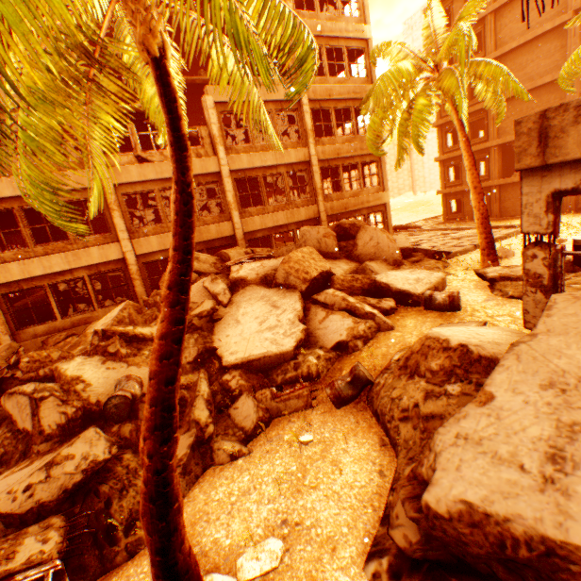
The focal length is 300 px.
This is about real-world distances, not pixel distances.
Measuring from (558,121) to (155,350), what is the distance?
5336 mm

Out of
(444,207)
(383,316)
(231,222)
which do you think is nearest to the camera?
(383,316)

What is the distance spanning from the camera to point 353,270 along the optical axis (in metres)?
11.3

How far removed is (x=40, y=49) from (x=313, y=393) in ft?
21.9

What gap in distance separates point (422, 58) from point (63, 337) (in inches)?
798

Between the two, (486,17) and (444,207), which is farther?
(444,207)

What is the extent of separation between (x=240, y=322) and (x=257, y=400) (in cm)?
303

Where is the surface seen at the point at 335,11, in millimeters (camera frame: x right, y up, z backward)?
(2735, 17048, -18260)

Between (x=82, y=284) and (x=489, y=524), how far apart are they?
22.1m

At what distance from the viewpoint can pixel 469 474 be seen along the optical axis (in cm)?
229

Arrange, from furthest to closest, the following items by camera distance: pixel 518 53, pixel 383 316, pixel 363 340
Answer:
1. pixel 518 53
2. pixel 383 316
3. pixel 363 340

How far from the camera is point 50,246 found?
466 inches

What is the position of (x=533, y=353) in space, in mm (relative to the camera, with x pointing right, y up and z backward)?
(2305, -594, -2896)

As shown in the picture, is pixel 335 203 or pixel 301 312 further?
pixel 335 203

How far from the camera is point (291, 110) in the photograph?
15.6 m

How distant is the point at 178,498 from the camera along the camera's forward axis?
2.86 meters

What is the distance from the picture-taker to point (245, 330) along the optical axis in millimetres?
8550

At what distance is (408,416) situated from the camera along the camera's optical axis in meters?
4.66

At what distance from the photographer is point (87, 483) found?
173 inches

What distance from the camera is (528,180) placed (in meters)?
4.18

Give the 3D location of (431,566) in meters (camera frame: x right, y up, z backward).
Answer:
(1.30, -2.54, -2.82)

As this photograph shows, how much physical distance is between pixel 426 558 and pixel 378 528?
77 cm
